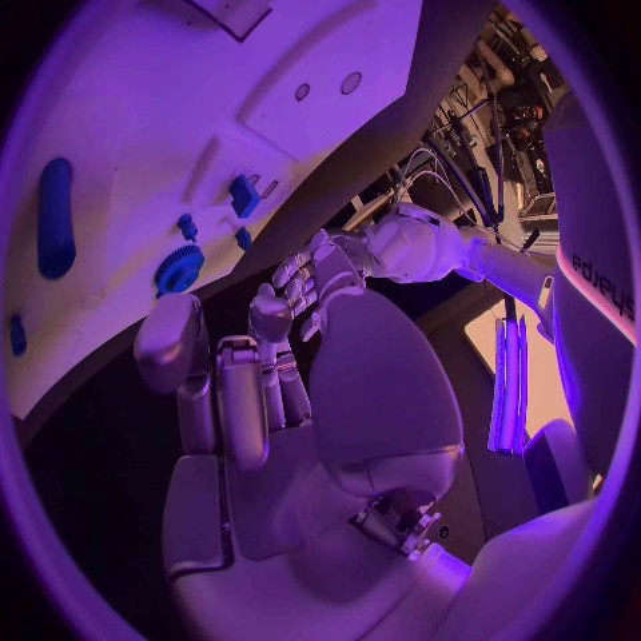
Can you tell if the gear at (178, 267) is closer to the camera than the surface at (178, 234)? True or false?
False
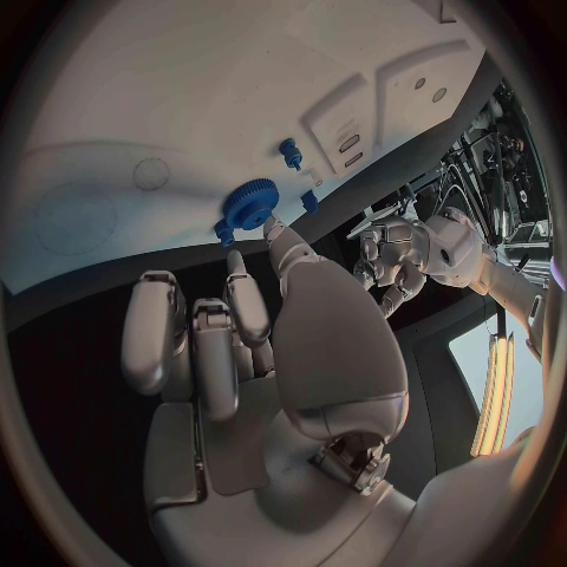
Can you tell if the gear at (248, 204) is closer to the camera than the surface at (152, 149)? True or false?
False
